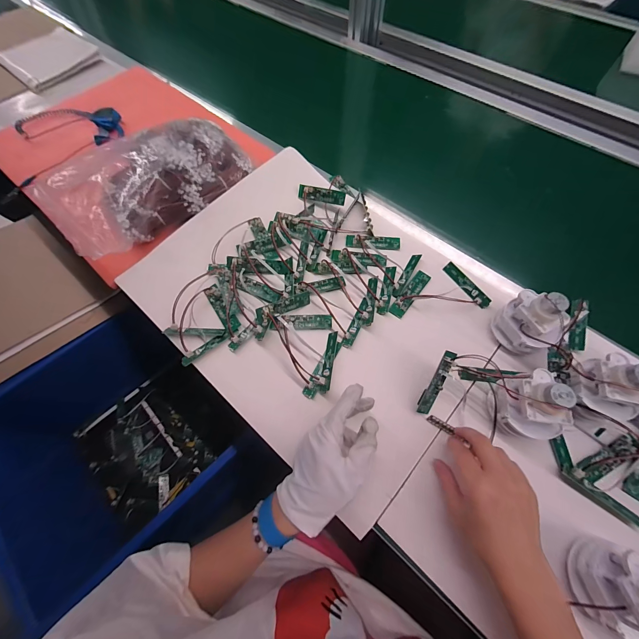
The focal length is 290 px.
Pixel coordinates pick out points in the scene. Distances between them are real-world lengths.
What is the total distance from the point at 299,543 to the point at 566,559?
1.125 feet

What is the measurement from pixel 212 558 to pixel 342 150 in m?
1.121

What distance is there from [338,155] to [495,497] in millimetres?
1067

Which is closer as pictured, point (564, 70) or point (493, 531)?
point (493, 531)

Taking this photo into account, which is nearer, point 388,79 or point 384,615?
point 384,615

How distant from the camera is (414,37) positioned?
0.831 meters

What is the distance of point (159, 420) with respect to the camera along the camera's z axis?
0.787 meters

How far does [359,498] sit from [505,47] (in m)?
1.941

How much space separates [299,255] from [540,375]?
35.0 cm

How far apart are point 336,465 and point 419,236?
0.372 metres

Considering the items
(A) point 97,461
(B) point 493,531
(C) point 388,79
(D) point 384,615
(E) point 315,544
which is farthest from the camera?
(C) point 388,79

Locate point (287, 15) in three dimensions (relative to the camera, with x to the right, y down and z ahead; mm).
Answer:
(-96, -912, 868)

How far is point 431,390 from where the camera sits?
13.64 inches

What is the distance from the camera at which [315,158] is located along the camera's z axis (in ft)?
3.408

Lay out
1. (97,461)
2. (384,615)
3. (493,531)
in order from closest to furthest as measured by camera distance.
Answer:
(493,531)
(384,615)
(97,461)

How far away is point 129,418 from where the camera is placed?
793mm

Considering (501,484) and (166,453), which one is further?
(166,453)

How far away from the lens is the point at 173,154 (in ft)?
1.443

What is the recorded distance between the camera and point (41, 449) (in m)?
0.667

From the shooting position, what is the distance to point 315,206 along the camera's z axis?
0.503 meters

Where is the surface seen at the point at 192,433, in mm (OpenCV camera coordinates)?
(-339, 306, 775)

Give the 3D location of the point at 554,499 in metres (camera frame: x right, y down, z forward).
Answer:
(0.257, 0.197, 0.316)

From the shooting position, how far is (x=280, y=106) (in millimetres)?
960
